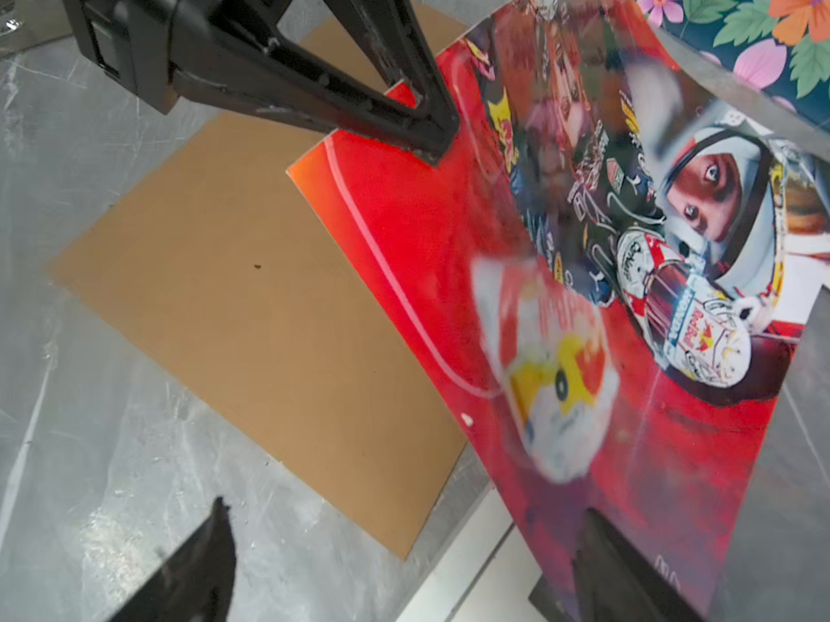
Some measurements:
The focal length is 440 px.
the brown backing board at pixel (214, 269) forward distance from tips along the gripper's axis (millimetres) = 226
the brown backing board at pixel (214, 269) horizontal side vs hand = left
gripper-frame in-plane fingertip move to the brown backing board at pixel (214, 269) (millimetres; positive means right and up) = (-132, -48)
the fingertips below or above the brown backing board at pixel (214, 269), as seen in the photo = below
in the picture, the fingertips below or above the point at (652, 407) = below
